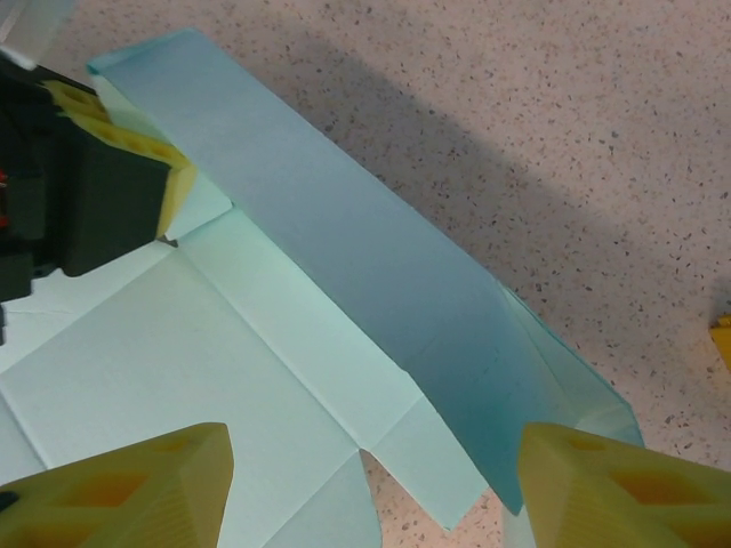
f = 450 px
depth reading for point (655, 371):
9.6 inches
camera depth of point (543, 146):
10.5 inches
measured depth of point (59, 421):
7.9 inches
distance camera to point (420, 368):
4.2 inches
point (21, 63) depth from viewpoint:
4.5 inches
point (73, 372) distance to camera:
8.2 inches
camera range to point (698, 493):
2.5 inches
